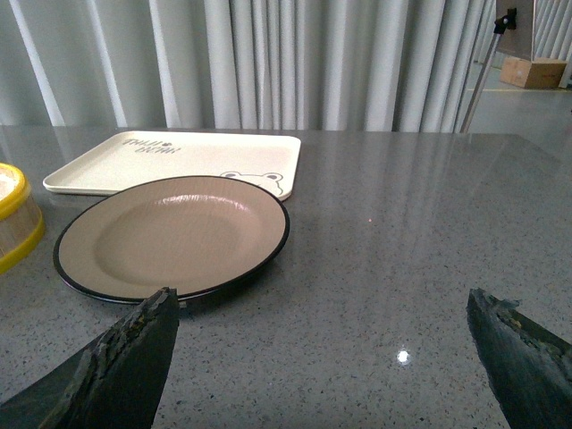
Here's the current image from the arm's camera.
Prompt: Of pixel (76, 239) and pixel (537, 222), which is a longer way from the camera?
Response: pixel (537, 222)

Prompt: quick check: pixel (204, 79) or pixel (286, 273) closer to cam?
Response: pixel (286, 273)

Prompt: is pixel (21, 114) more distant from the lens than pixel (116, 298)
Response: Yes

